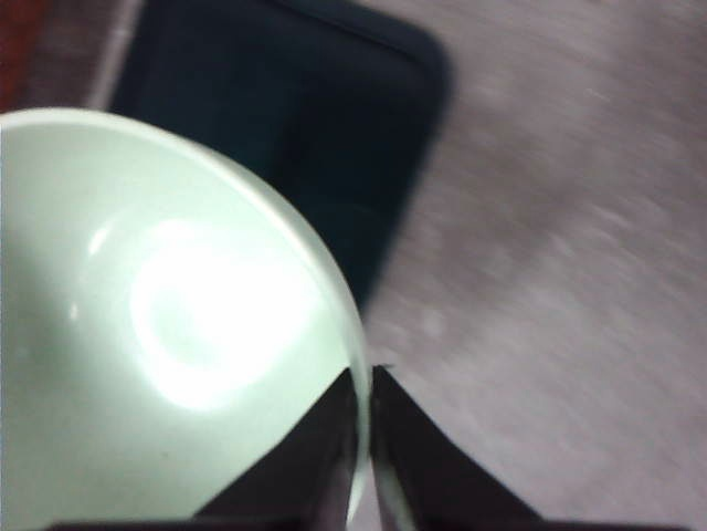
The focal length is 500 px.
Question: The point at x=520, y=323 or the point at x=95, y=425, farther from camera?
Answer: The point at x=520, y=323 is further.

Question: Please tell me whether the point at x=517, y=490 or the point at x=44, y=492 is farther from the camera.
Answer: Looks like the point at x=517, y=490.

Question: please estimate depth for the point at x=198, y=301
Answer: Depth: 15.5cm.

Question: how far between the point at x=198, y=301 and the point at x=75, y=424
Answer: approx 5.3cm

Question: How far is the point at x=75, y=424 from where the picture was taken?
Answer: It's about 15.5cm away.

Question: Is the point at x=214, y=328 more distant from the camera than 20cm? True or false?
Answer: false

Question: I'm wondering how far the point at x=95, y=425 is from the point at x=214, y=328.
Answer: About 4.8cm, straight-line.

